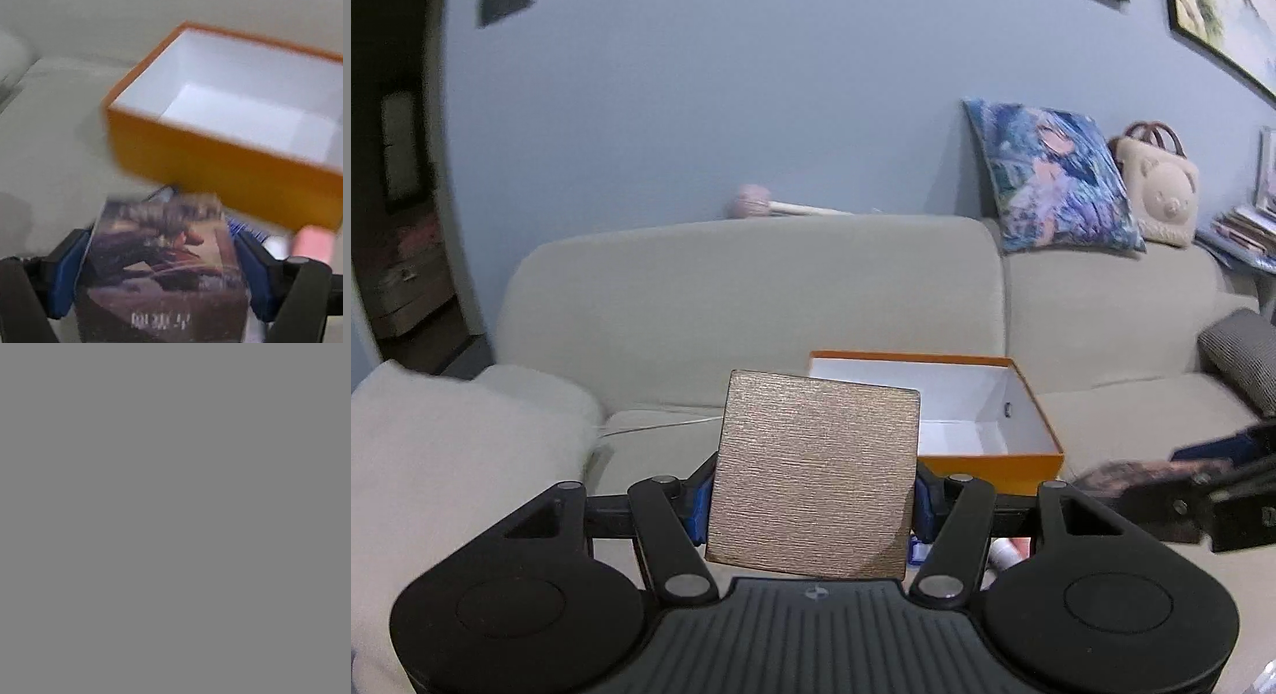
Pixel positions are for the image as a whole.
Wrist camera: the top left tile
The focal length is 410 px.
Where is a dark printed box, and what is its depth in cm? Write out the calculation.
Pixel: (163, 266)
Endpoints: (81, 271), (240, 267)
Span in the image = sqrt((240 - 81)^2 + (271 - 267)^2) = 159 px
Physical span: about 4.6 cm
Distance = focal length * physical span / span in the image = 410 * 4.6 / 159 = 11.9 cm
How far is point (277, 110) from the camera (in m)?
0.602
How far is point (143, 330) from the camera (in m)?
0.108
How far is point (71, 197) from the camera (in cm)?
52.7
